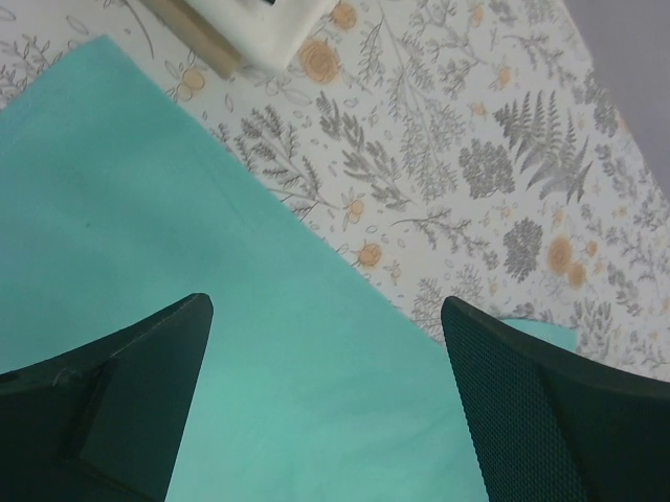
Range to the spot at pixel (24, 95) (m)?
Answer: Around 0.209 meters.
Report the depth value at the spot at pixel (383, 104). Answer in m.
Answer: Around 0.308 meters.
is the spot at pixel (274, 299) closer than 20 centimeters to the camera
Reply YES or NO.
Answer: NO.
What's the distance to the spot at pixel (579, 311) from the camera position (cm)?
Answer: Around 45.2 centimeters.
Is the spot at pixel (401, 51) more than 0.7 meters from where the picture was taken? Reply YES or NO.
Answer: NO.
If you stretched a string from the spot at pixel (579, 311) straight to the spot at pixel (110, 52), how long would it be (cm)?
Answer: Around 49.3 centimeters.
